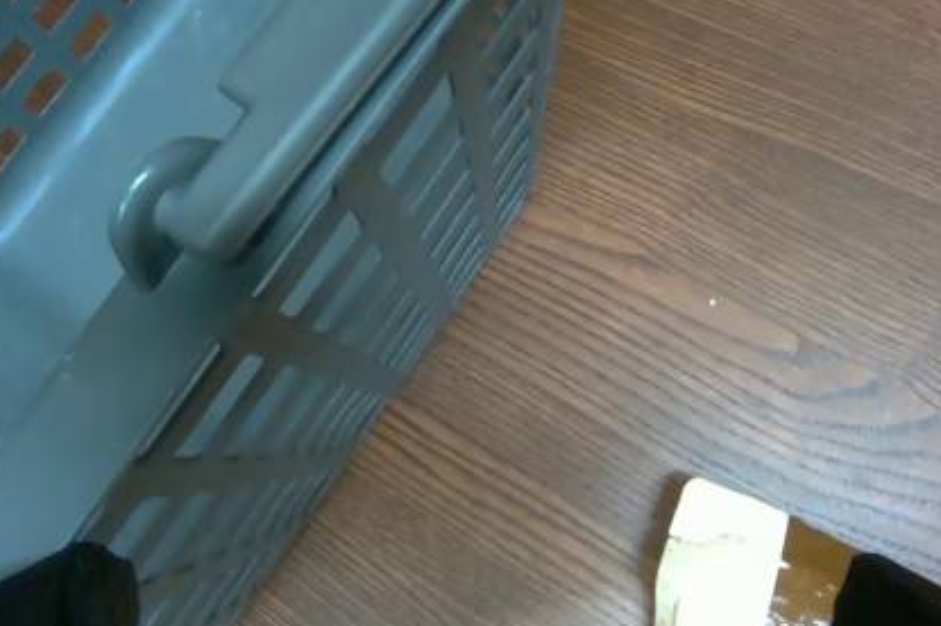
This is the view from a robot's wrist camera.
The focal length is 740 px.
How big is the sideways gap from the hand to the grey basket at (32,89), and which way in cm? 22.0 cm left
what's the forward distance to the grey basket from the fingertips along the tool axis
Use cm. 30.6 cm
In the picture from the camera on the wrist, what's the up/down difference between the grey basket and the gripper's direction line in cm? 1.8 cm up
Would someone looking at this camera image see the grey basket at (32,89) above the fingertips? yes
